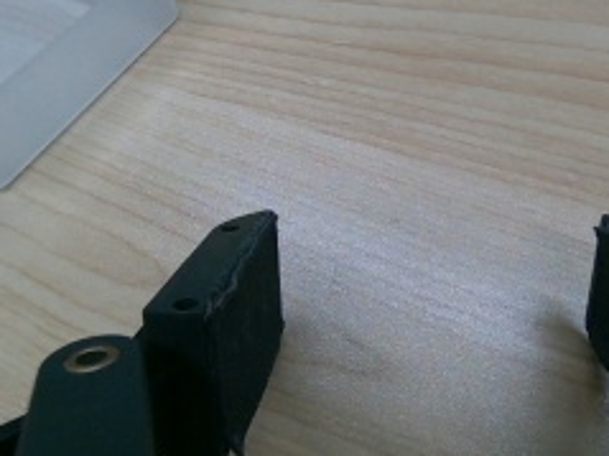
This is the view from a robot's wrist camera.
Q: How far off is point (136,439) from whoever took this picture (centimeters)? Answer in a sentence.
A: The depth of point (136,439) is 5.4 centimetres.
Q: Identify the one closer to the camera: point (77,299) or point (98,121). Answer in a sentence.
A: Out of point (77,299) and point (98,121), closest to the camera is point (77,299).
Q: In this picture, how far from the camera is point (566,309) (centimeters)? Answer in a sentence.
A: The camera depth at point (566,309) is 10.5 centimetres.
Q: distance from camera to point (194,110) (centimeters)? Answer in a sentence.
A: Judging by eye, point (194,110) is 14.4 centimetres from the camera.
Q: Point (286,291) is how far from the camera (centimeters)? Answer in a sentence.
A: Relative to the camera, point (286,291) sits at a depth of 11.6 centimetres.
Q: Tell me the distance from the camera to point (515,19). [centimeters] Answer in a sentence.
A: Point (515,19) has a depth from the camera of 15.0 centimetres.
